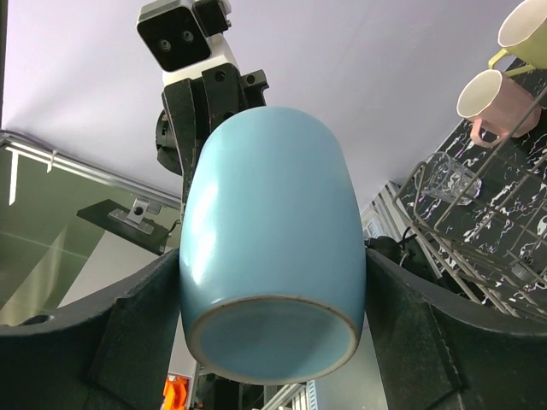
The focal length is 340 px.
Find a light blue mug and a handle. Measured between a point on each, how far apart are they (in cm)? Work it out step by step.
Light blue mug: at (272, 249), depth: about 10.0 cm
Handle: at (504, 53), depth: about 54.5 cm
Gap across the image: about 46.3 cm
Depth gap = 54.5 - 10.0 = 44.5 cm
Straight-line distance = sqrt(gap across the image^2 + depth gap^2) = sqrt(46.3^2 + 44.5^2) = 64.2 cm
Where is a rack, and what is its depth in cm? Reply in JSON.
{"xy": [509, 279], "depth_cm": 50.0}
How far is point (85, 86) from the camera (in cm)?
72.4
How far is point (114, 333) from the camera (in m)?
0.077
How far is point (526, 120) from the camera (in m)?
0.544
